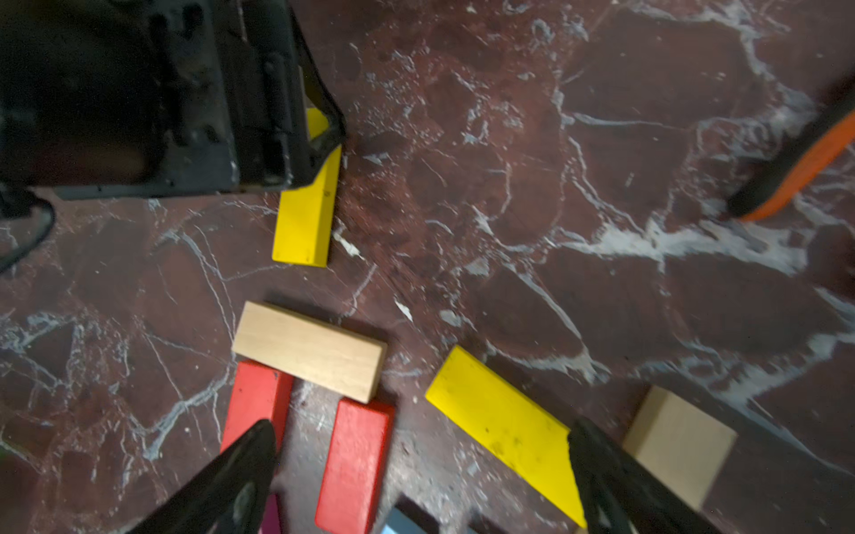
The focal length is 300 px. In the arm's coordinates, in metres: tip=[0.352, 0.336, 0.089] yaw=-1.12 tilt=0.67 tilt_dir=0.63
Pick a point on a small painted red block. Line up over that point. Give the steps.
Small painted red block: at (363, 421)
Spot straight below the gripper: (439, 391)
Gap right in the image ≈ -0.041 m
Gap up in the image ≈ -0.017 m
Image right, in the arm's axes = (cos(yaw), sin(yaw)) = (cos(-1.12), sin(-1.12)) = (0.436, -0.900)
Image up, in the arm's axes = (-sin(yaw), cos(yaw)) = (0.900, 0.436)
Move = gap right · image right + gap up · image up = -0.041 · (0.436, -0.900) + (-0.017) · (0.900, 0.436) = (-0.033, 0.029) m
New position = tip + move = (0.352, 0.336) + (-0.033, 0.029) = (0.319, 0.365) m
Distance to move = √((-0.033)² + 0.029²) = 0.044 m
Lined up before moving (within 0.02 m)? 0.044 ≥ 0.02, so no
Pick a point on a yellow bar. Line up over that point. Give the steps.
Yellow bar: at (470, 394)
Spot straight below the gripper: (439, 391)
Gap right in the image ≈ 0.015 m
Gap up in the image ≈ -0.001 m
Image right, in the arm's axes = (cos(yaw), sin(yaw)) = (cos(-1.12), sin(-1.12)) = (0.436, -0.900)
Image up, in the arm's axes = (-sin(yaw), cos(yaw)) = (0.900, 0.436)
Move = gap right · image right + gap up · image up = 0.015 · (0.436, -0.900) + (-0.001) · (0.900, 0.436) = (0.006, -0.014) m
New position = tip + move = (0.352, 0.336) + (0.006, -0.014) = (0.358, 0.322) m
Distance to move = √(0.006² + (-0.014)²) = 0.015 m
Lined up before moving (within 0.02 m)? 0.015 < 0.02, so yes
